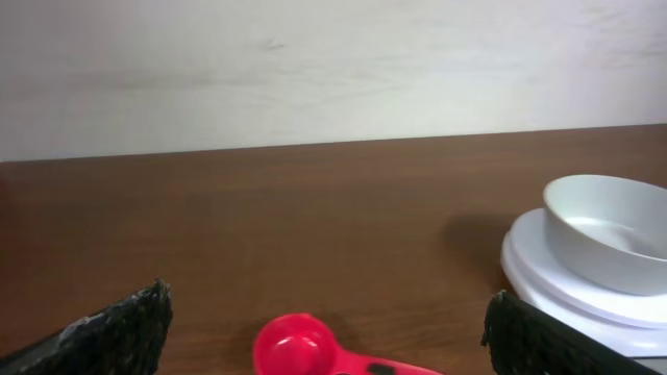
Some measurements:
Distance from the end of the fingers to the bowl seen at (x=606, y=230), please.
[A] 23.4 centimeters
[B] 16.2 centimeters
[C] 11.2 centimeters
[D] 33.8 centimeters
[D]

What about the scoop seen at (x=297, y=349), within 10 centimeters of the jaw tips?
[A] No
[B] Yes
[A]

